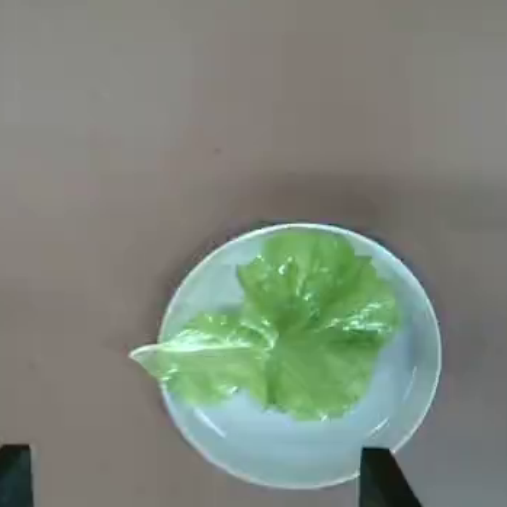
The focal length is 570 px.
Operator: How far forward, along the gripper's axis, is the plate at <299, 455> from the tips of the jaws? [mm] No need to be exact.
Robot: 228
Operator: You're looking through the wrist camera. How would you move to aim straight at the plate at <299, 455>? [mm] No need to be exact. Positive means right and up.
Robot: [54, -107]
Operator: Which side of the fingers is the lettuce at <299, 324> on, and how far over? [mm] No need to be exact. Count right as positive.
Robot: 51
